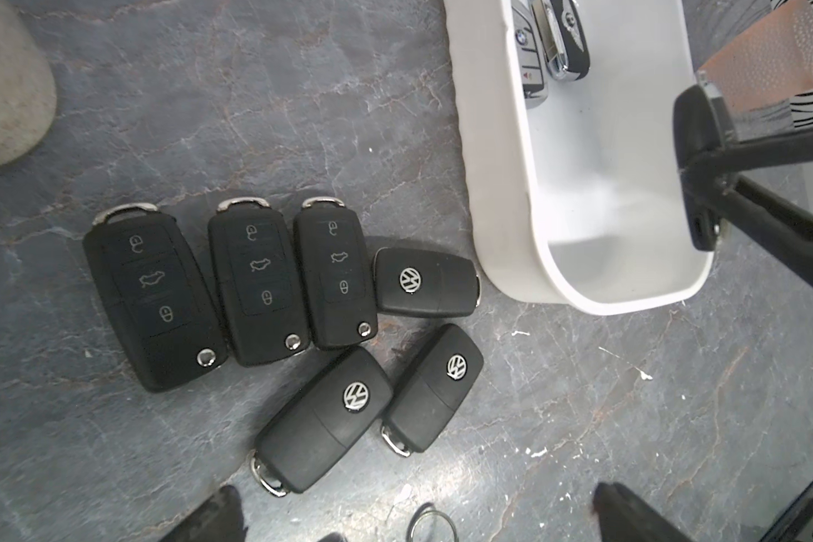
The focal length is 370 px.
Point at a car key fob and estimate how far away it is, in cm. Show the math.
Location: (142, 263)
Edges: (117, 206), (189, 380)
Size in the image = sqrt((189 - 117)**2 + (380 - 206)**2) = 188 px
Real size ~ 6.9 cm
Depth = focal length * real size / size in the image = 370 * 6.9 / 188 = 13.6 cm
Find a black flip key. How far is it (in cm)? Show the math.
Location: (442, 372)
Edges: (392, 448), (467, 335)
Size in the image = sqrt((467 - 392)**2 + (448 - 335)**2) = 136 px
Real size ~ 6.8 cm
Depth = focal length * real size / size in the image = 370 * 6.8 / 136 = 18.5 cm
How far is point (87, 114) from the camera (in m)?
0.151
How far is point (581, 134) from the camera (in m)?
0.287
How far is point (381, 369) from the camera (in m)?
0.184
